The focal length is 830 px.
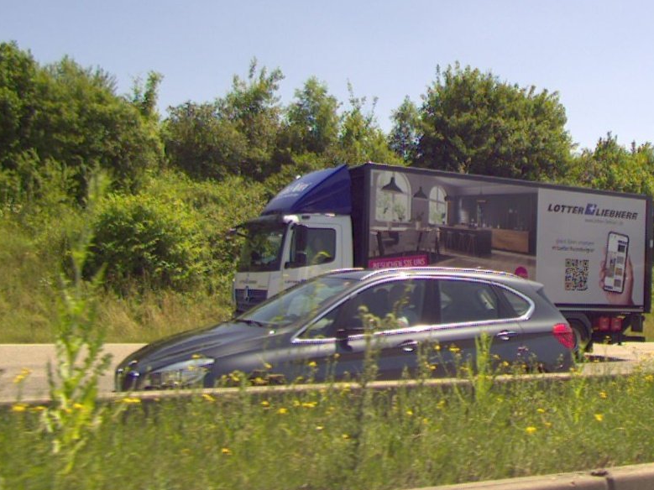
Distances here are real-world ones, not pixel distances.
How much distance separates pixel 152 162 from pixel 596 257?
1993 cm

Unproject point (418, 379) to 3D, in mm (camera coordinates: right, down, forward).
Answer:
(512, 717, 4521)

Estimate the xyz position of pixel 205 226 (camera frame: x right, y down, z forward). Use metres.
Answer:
(-3.98, -0.59, 28.29)

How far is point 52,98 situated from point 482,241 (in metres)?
19.0

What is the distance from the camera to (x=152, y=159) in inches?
1289

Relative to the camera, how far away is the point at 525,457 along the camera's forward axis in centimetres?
330

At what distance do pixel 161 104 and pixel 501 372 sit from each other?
3095 centimetres

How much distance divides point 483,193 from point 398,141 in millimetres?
21139

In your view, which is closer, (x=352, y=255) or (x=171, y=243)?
(x=352, y=255)

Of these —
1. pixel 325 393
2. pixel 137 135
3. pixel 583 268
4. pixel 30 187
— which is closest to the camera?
pixel 325 393

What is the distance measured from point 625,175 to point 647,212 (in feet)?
71.5

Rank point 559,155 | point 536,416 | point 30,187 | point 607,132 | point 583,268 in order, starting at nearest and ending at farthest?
point 536,416 < point 583,268 < point 30,187 < point 559,155 < point 607,132

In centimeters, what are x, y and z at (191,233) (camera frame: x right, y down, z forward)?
(-430, -34, 2755)

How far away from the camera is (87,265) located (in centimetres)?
2558

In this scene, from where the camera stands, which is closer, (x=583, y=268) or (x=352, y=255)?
(x=352, y=255)

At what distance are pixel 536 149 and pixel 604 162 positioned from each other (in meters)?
6.46

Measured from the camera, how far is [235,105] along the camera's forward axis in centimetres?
3543

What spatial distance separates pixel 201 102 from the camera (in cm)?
3477

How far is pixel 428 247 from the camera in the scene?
15.7 meters

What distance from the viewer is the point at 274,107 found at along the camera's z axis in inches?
1412

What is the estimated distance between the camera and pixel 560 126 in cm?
3781

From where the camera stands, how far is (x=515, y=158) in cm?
3642
